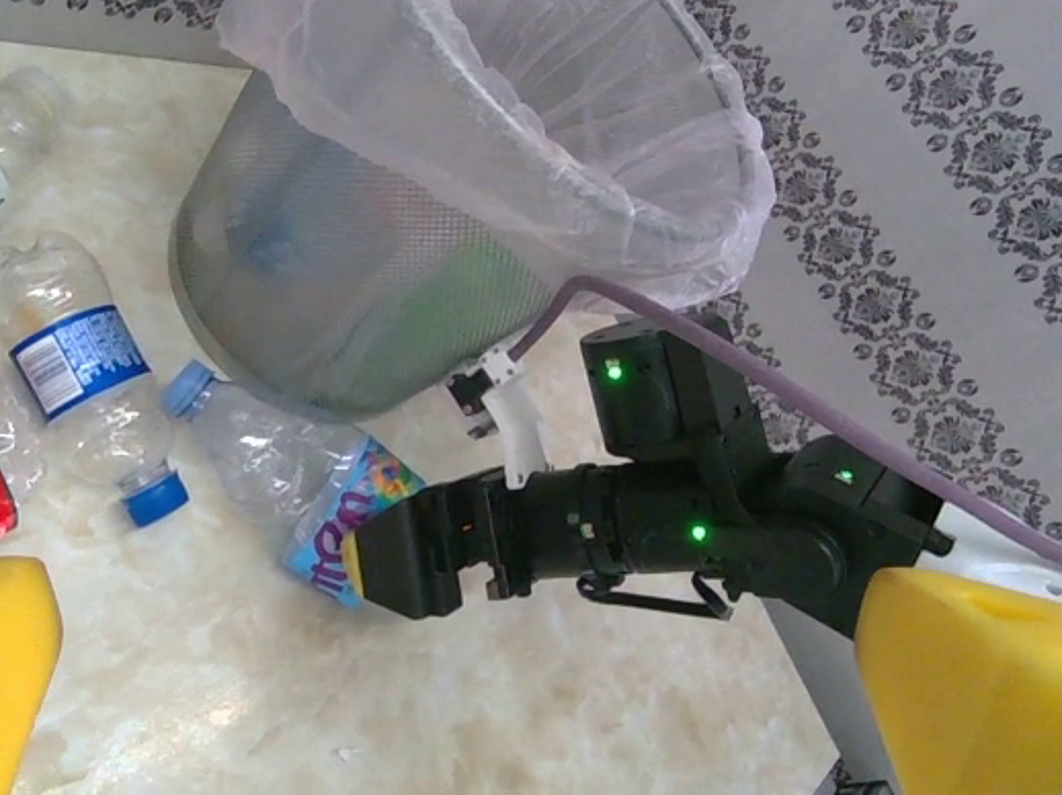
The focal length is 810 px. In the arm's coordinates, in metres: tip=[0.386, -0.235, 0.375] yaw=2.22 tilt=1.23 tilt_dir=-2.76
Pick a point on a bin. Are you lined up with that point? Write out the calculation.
Bin: at (322, 263)
Spot straight below the gripper: left of the image
Gap right in the image: about 0.072 m
Gap up in the image: about 0.248 m
Image right, in the arm's axes = (cos(yaw), sin(yaw)) = (cos(2.22), sin(2.22)) = (-0.605, 0.797)
Image up, in the arm's axes = (-sin(yaw), cos(yaw)) = (-0.797, -0.605)
Move = gap right * image right + gap up * image up = 0.072 * (-0.605, 0.797) + 0.248 * (-0.797, -0.605) = (-0.241, -0.093) m
New position = tip + move = (0.386, -0.235) + (-0.241, -0.093) = (0.145, -0.328) m
Distance to move = sqrt((-0.241)^2 + (-0.093)^2) = 0.258 m
Lined up (within 0.02 m)? 0.258 >= 0.02, so no
